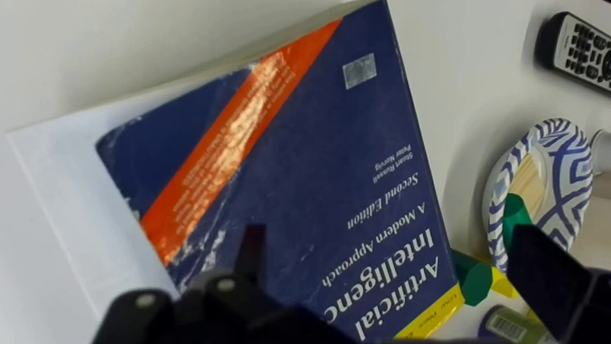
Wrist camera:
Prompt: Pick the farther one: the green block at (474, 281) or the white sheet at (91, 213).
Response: green block

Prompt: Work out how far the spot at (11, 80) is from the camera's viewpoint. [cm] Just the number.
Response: 21.1

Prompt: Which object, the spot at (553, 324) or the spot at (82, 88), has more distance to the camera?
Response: spot at (82, 88)

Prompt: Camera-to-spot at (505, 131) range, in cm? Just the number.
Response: 41.5

